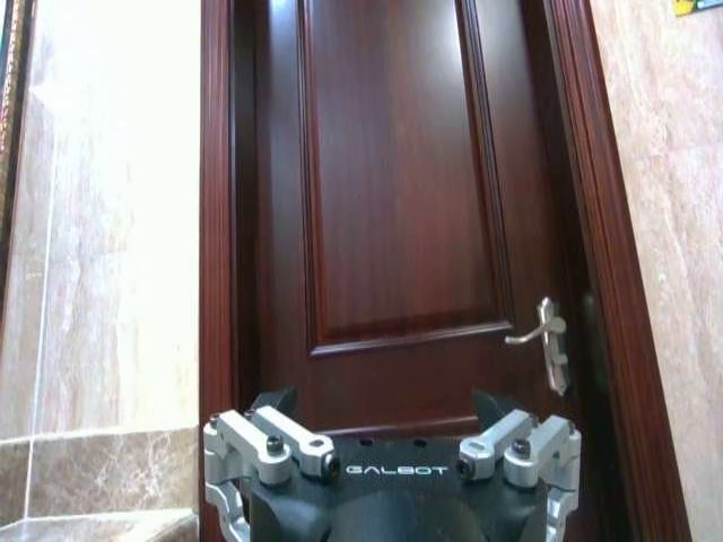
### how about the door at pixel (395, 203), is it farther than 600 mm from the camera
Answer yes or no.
Yes.

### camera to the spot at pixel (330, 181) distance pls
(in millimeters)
About 891 mm.

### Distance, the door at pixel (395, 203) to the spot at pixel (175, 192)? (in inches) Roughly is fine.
About 20 in.

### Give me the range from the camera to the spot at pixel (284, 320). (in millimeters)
About 849 mm.

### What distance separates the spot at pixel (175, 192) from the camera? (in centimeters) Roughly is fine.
About 83 cm.

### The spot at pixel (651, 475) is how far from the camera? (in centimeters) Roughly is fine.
About 59 cm.

